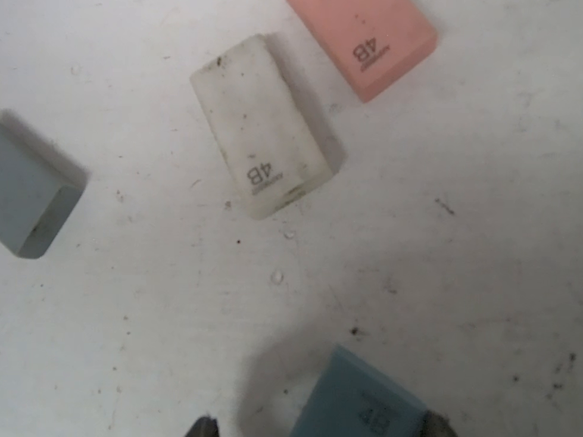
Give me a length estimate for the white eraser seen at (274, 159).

That's around 4.5 centimetres.

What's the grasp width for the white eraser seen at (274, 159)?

Roughly 2.4 centimetres.

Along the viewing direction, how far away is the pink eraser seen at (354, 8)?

That's 11.0 centimetres.

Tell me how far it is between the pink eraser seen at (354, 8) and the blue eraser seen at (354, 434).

Around 10.2 centimetres.

